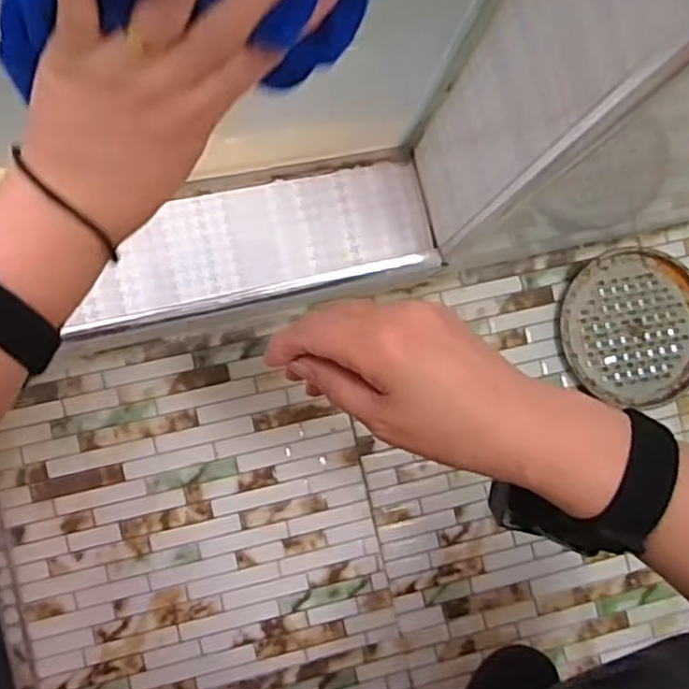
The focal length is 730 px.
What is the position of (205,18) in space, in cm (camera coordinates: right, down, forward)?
(-5.4, -12.6, 28.5)

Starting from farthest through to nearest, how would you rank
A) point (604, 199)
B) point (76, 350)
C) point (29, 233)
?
point (604, 199) > point (76, 350) > point (29, 233)

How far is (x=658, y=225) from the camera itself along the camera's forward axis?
69.0 centimetres

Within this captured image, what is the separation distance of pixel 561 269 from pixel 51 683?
56.9 centimetres

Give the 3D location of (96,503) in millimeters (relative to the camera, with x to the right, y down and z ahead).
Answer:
(-208, 134, 602)

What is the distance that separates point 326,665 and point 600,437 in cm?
39.9

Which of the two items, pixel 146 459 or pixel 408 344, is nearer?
pixel 408 344

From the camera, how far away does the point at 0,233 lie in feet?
0.99

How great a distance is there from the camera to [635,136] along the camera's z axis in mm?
676

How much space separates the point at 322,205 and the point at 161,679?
414 mm

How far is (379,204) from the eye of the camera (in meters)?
0.57

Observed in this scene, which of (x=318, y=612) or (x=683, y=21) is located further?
(x=318, y=612)

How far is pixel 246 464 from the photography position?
62.0 cm

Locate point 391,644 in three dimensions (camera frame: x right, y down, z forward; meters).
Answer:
(0.041, 0.262, 0.625)

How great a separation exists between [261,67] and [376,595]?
46.2 cm

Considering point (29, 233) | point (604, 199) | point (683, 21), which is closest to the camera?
point (683, 21)

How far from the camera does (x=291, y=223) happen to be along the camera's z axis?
1.854ft

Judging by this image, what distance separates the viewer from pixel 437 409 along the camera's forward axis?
0.31m

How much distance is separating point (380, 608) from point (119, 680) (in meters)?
0.23

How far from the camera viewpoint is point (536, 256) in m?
0.68

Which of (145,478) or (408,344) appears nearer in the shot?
(408,344)

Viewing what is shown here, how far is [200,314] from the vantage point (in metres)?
0.56

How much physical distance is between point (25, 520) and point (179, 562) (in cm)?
13.1
